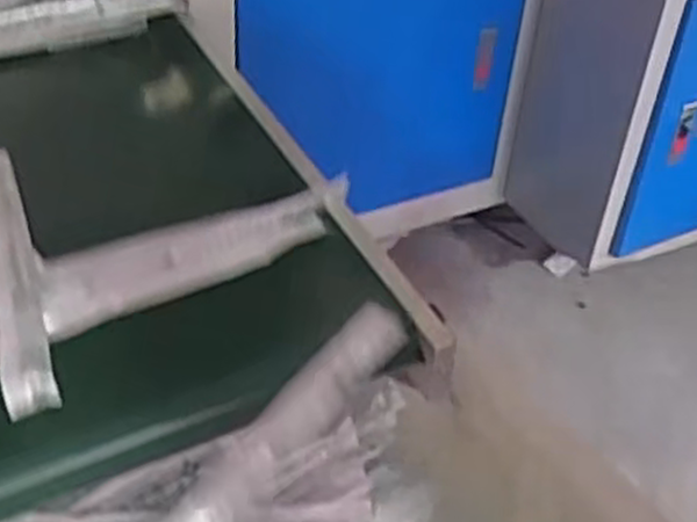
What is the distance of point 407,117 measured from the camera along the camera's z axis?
3.564 feet

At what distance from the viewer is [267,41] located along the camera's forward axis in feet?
3.002

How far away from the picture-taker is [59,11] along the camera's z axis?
813 mm

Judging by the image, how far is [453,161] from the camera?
3.809 feet

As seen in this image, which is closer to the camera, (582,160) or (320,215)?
(320,215)

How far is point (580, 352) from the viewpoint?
3.854ft

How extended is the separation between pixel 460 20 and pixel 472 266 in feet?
1.288

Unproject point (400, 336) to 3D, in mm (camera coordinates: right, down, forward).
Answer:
(30, 43, 535)

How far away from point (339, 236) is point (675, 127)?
0.564 m

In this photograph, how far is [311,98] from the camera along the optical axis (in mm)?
997

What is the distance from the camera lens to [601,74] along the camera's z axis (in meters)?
0.973

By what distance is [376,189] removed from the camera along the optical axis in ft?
3.708

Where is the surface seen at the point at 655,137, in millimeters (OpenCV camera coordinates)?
(339, -139, 999)

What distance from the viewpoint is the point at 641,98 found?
3.163 feet

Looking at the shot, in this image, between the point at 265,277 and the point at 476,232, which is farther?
the point at 476,232

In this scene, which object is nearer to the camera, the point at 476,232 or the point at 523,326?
the point at 523,326

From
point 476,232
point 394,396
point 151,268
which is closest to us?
point 151,268

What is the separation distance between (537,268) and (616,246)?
0.596 ft

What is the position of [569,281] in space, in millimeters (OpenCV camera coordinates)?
(303, 24, 1262)

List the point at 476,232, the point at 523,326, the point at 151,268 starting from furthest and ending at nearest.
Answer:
the point at 476,232 > the point at 523,326 > the point at 151,268

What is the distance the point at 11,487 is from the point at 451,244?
3.011ft

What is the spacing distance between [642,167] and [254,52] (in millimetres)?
458

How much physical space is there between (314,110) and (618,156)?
348 mm
